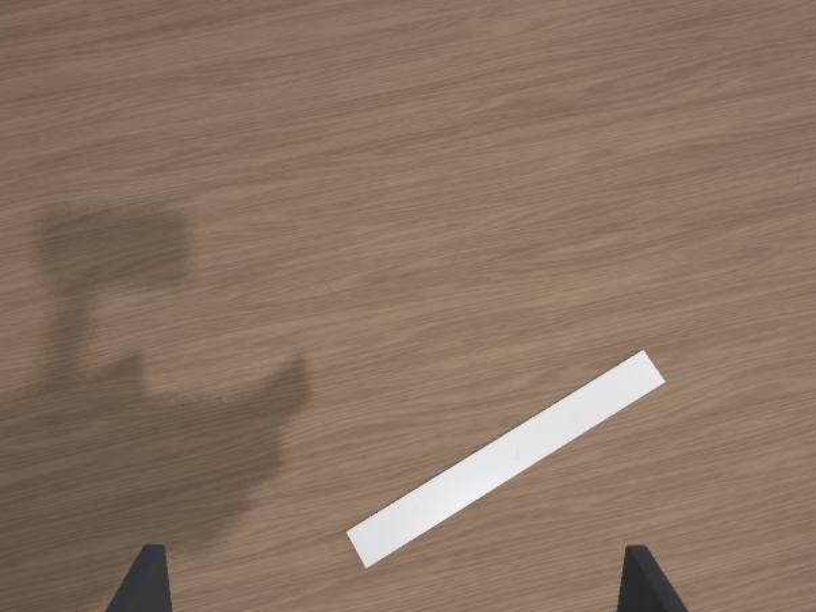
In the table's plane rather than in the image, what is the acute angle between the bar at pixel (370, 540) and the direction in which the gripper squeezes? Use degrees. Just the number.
31
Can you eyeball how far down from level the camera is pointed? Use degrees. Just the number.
75
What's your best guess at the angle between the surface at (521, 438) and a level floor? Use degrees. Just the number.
0
